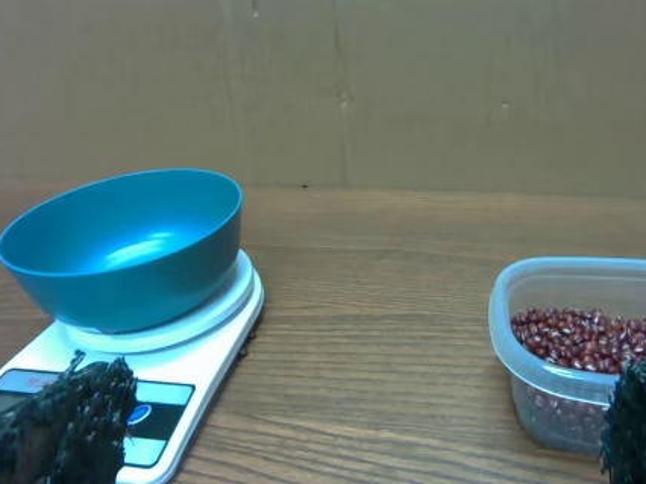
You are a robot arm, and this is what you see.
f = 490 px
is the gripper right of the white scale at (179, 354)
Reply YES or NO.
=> YES.
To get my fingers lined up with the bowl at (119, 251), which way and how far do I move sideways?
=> 22.6 cm left.
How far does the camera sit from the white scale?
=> 34.2 cm.
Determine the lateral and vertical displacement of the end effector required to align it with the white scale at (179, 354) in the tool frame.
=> 13.9 cm left and 16.3 cm down.
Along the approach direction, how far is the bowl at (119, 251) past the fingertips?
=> 29.9 cm.
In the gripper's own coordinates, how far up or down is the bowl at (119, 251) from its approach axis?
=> 13.9 cm down.
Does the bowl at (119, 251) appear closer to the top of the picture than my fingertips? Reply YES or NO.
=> YES.
